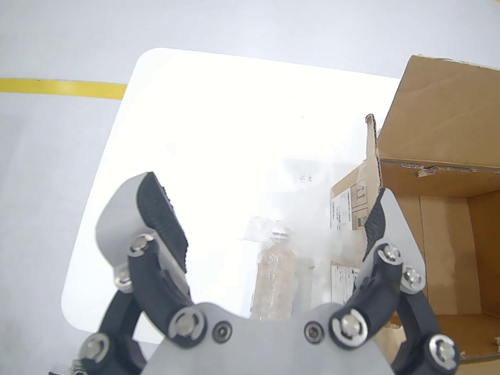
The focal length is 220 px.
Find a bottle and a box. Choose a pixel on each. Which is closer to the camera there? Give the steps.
Bottle: pixel (273, 296), depth ≈ 37.2 cm
Box: pixel (470, 150), depth ≈ 25.1 cm
Compare the depths: 25.1 < 37.2
Closer: box
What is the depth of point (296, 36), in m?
1.31
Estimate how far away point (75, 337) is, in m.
0.83
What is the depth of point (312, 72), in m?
0.50
